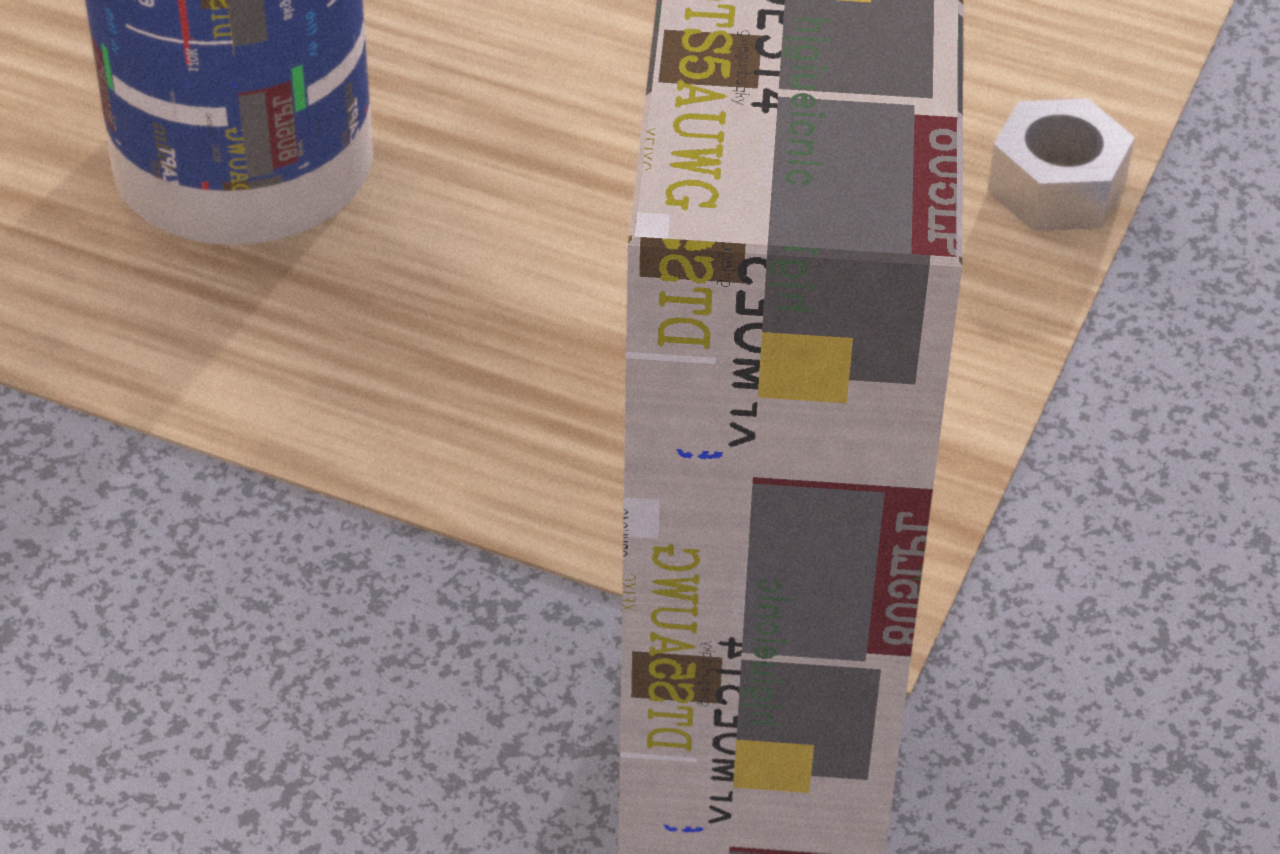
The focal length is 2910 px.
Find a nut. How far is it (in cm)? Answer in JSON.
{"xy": [1065, 143], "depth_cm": 61.5}
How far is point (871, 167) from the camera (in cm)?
35.7
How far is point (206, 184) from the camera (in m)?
0.587
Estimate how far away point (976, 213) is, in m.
0.609
